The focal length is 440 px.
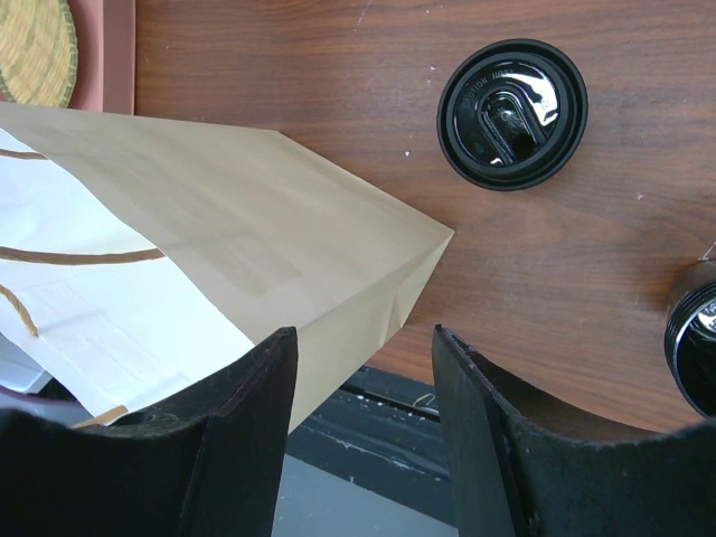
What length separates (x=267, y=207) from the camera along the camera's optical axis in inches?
10.22

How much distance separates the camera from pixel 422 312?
1.401ft

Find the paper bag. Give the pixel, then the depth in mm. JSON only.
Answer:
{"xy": [224, 224], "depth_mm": 216}

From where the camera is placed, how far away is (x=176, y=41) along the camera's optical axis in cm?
48.3

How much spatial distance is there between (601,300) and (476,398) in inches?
12.54

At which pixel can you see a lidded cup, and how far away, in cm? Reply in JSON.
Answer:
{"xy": [512, 112], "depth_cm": 25.7}

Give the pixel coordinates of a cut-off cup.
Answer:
(695, 350)

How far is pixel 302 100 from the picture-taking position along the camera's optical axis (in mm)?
432

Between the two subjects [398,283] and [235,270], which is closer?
[235,270]

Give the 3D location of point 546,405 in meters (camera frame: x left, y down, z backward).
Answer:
(-0.032, 0.023, -0.078)

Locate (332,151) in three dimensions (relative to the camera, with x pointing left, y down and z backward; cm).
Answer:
(3.3, -12.1, -42.9)

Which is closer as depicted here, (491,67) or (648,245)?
(491,67)

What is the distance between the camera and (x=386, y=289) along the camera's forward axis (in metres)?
0.27

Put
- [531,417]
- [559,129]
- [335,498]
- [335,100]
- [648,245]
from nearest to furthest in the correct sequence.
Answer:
[531,417] < [559,129] < [648,245] < [335,100] < [335,498]

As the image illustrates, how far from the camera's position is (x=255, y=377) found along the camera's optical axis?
0.309 feet

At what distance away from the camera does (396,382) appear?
45.9 cm

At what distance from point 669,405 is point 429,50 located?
352 mm

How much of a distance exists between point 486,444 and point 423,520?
46.0 cm

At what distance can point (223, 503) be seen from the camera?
7.2cm

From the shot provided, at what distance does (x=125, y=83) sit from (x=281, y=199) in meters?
0.37
